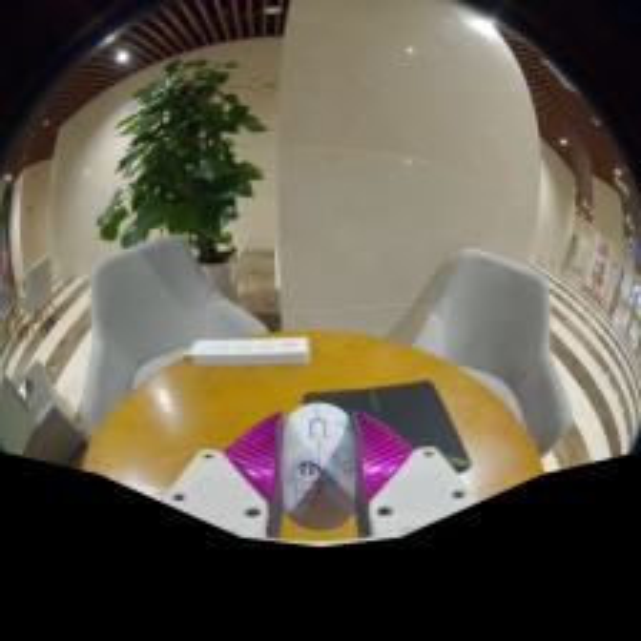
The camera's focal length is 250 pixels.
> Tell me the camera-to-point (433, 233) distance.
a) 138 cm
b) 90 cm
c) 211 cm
b
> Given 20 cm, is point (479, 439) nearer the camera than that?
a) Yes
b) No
b
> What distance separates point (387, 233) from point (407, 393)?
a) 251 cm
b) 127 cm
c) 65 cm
c
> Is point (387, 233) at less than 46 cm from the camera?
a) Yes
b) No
b
